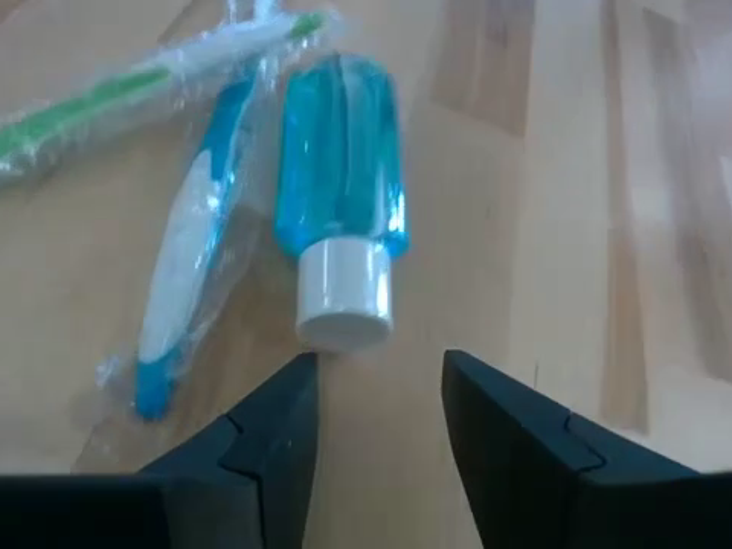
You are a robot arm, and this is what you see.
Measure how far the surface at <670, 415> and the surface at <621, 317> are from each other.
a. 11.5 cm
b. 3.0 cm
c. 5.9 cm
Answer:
b
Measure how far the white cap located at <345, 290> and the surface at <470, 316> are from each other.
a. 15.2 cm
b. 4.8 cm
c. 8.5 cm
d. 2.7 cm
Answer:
b
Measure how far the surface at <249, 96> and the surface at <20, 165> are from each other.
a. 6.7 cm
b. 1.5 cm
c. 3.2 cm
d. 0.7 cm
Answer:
a
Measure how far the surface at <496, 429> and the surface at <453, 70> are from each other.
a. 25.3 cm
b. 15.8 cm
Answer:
b
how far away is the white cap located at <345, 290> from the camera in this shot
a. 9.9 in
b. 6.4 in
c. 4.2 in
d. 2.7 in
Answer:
c
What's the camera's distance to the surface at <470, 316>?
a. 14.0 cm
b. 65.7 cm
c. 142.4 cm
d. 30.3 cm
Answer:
a
